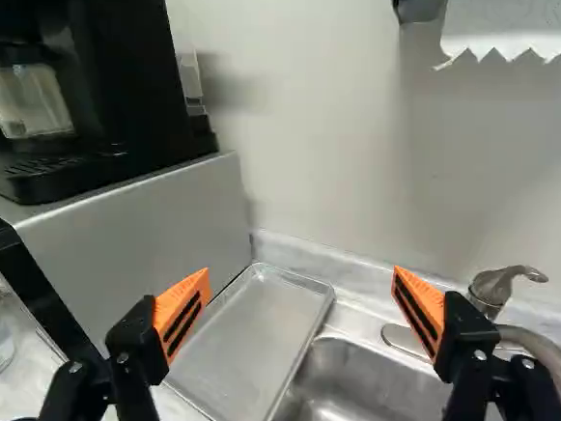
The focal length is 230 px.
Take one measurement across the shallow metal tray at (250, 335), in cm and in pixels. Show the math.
Physical size ≈ 31.6 cm
Edge pixels: (208, 417), (284, 272)
Apparent size = √((284 − 208)² + (417 − 272)²) = 164 px
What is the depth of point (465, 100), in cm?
33.1
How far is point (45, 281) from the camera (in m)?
0.238
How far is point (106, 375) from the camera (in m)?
0.099
